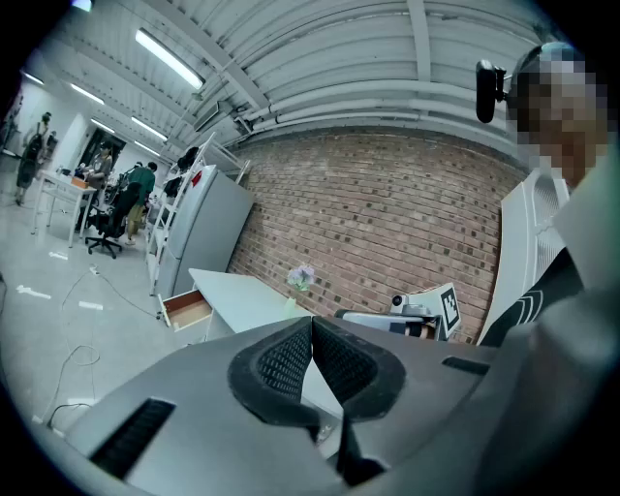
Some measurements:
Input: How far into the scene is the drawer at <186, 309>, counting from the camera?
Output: approximately 773 mm
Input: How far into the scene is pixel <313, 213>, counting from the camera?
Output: approximately 1246 mm
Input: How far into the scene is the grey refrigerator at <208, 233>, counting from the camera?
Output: approximately 1192 mm
